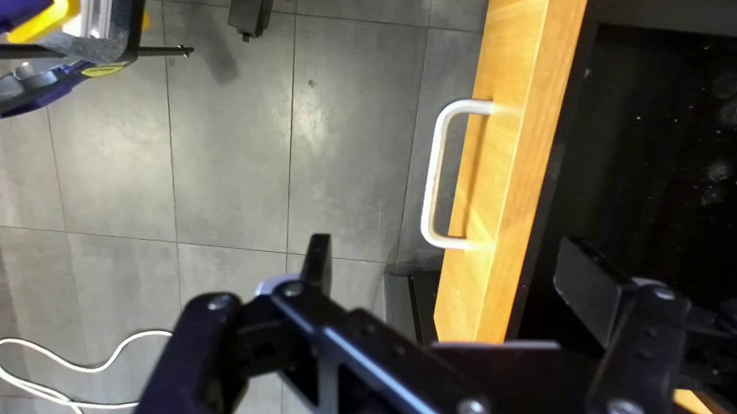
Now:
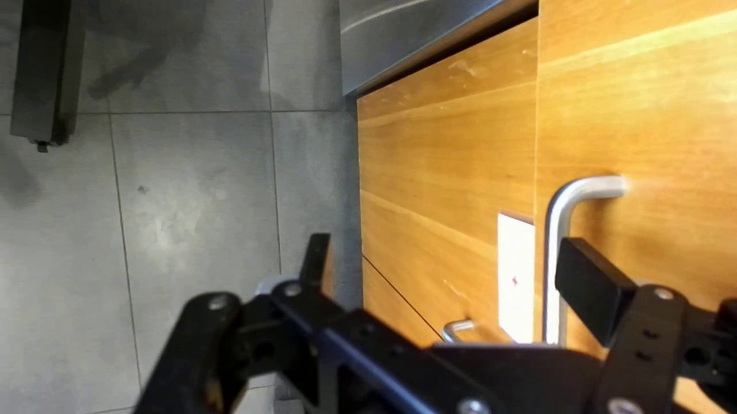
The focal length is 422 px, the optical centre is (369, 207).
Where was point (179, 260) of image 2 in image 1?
[330, 147]
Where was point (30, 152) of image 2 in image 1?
[236, 40]
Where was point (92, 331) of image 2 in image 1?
[259, 190]
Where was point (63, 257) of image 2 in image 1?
[247, 129]
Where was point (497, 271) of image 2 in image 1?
hidden
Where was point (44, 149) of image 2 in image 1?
[246, 39]
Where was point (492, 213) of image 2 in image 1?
hidden
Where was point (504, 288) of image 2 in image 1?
hidden
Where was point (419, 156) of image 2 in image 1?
hidden
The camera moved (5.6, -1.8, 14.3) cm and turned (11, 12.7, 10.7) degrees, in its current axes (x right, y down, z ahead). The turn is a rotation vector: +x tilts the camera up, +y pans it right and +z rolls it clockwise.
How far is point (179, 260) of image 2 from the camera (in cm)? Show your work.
Match in image 1: (330, 147)
Lens distortion: small
Corrected for the turn = (330, 147) rotated by (-11, -12.7, -10.7) degrees = (230, 245)
Parallax in x = 230 - 179 = 51 px
Pixels from centre = 230 - 369 = -139 px
Depth = (focal length * move right - pixels from centre * move ahead) / parallax = (422 * 5.6 - (-139) * 14.3) / 51 = (2363.2 - (-1987.7)) / 51 = 4350.9 / 51 = 85.3 cm
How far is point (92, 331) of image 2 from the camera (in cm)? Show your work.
Match in image 1: (259, 190)
Lens distortion: small
Corrected for the turn = (259, 190) rotated by (-11, -12.7, -10.7) degrees = (155, 306)
Parallax in x = 155 - 92 = 63 px
Pixels from centre = 155 - 369 = -214 px
Depth = (focal length * move right - pixels from centre * move ahead) / parallax = (422 * 5.6 - (-214) * 14.3) / 63 = (2363.2 - (-3060.2)) / 63 = 5423.4 / 63 = 86.1 cm
